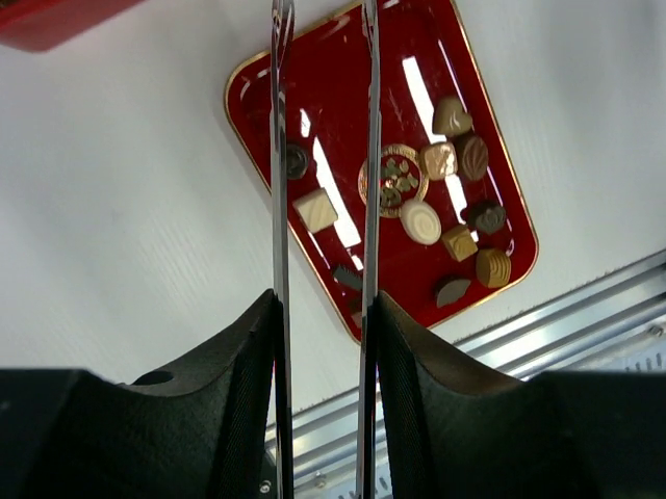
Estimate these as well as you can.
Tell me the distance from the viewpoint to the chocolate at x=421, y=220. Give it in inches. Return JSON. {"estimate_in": 12.2}
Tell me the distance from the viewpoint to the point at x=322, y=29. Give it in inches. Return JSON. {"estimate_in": 10.5}
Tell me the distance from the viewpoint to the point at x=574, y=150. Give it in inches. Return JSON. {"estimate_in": 12.8}
